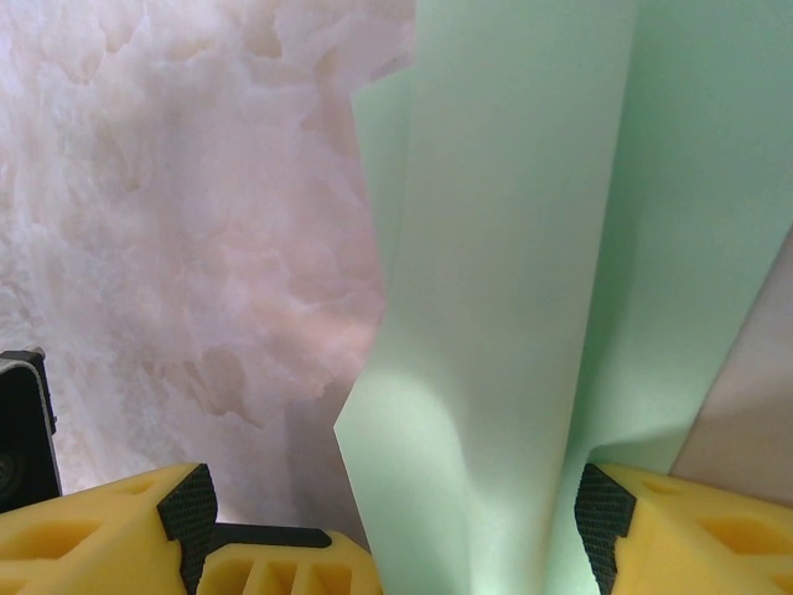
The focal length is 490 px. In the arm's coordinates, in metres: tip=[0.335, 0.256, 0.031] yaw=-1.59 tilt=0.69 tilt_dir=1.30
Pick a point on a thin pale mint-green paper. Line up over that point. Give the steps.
Thin pale mint-green paper: at (455, 418)
Where the gripper would land: (451, 444)
Gap right in the picture ~ 0.001 m
Gap up in the picture ~ 0.007 m
Picture right, in the arm's axes = (cos(yaw), sin(yaw)) = (cos(-1.59), sin(-1.59)) = (-0.019, -1.000)
Picture up, in the arm's axes = (-sin(yaw), cos(yaw)) = (1.000, -0.019)
Move = gap right * picture right + gap up * picture up = 0.001 * (-0.019, -1.000) + 0.007 * (1.000, -0.019) = (0.007, -0.001) m
New position = tip + move = (0.335, 0.256) + (0.007, -0.001) = (0.342, 0.255) m
Distance to move = sqrt(0.007**2 + (-0.001)**2) = 0.007 m
Lined up to begin with (within 0.02 m)? 0.007 < 0.02, so yes
